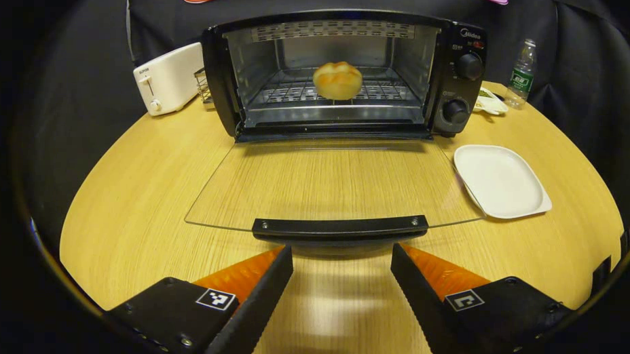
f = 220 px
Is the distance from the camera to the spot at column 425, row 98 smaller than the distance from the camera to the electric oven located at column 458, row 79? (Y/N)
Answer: N.
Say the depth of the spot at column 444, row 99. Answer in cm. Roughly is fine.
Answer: Roughly 21 centimetres.
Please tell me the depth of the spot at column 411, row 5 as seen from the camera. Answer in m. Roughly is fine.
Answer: Roughly 0.37 metres.
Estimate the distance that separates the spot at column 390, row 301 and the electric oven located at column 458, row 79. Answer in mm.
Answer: Roughly 274 millimetres.
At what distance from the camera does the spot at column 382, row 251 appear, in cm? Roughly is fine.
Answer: Roughly 18 centimetres.
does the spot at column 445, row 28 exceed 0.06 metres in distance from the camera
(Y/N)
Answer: Y.
